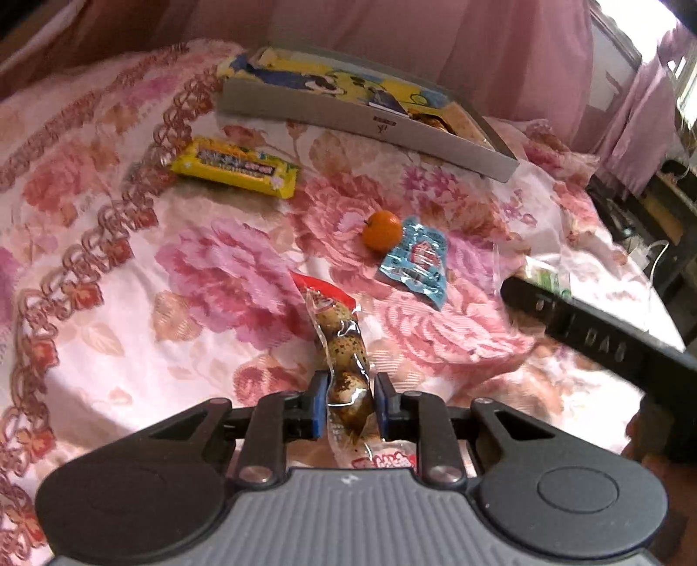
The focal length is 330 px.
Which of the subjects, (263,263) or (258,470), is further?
(263,263)

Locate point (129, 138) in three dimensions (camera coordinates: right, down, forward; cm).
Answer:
(-22.1, -16.4, 23.3)

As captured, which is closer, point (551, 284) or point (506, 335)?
point (551, 284)

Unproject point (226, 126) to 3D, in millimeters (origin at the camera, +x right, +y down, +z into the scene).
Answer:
(-125, -176, 270)

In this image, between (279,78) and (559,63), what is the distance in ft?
1.707

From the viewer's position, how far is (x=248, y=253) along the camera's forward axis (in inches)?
8.85

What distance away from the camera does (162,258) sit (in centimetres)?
19.1

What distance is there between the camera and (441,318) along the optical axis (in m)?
0.261

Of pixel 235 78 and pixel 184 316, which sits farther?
pixel 235 78

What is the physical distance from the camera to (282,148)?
287 millimetres

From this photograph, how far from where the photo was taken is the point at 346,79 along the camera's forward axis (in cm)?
41.5

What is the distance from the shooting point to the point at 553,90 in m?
0.435

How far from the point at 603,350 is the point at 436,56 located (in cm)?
70.4

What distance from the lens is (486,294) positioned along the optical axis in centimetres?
30.6

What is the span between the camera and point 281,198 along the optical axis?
25.5 centimetres

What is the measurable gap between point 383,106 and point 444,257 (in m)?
0.180

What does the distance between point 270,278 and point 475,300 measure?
0.631ft
